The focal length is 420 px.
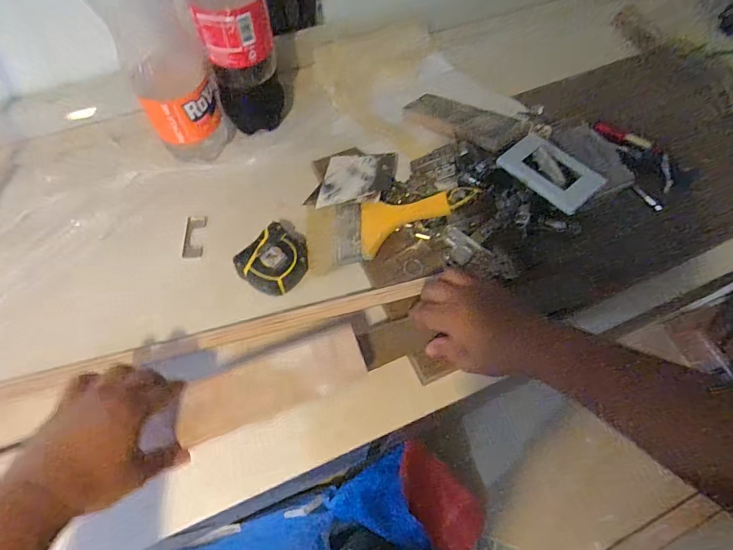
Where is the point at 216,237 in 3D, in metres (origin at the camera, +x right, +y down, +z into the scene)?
(-0.206, -0.051, 0.574)

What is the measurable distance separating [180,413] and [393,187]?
0.371 metres

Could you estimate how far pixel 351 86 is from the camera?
2.241 feet

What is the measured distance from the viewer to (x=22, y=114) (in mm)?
587

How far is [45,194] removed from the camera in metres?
0.574

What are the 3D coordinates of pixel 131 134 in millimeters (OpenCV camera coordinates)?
(-360, -214, 639)

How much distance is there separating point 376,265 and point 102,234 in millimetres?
371

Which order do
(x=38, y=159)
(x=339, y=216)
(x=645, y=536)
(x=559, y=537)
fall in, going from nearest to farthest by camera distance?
(x=339, y=216) → (x=38, y=159) → (x=645, y=536) → (x=559, y=537)

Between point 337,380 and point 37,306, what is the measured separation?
401 mm

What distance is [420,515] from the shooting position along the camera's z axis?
3.749ft

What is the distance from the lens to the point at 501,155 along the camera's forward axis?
1.845 ft

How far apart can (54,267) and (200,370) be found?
0.248 m

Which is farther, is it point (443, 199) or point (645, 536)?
point (645, 536)

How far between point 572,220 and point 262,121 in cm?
47.5

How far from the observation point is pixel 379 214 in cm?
51.0

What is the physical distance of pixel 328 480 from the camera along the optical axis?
1.163 metres

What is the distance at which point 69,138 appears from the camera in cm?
62.1

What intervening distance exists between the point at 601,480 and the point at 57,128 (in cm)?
144.2

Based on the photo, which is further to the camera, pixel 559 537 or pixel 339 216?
pixel 559 537

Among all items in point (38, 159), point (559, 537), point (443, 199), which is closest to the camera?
point (443, 199)

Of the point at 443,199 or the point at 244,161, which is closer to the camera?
the point at 443,199

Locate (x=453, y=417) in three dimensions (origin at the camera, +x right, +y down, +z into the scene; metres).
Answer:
(0.265, 0.432, 1.266)

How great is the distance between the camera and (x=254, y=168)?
62.2cm
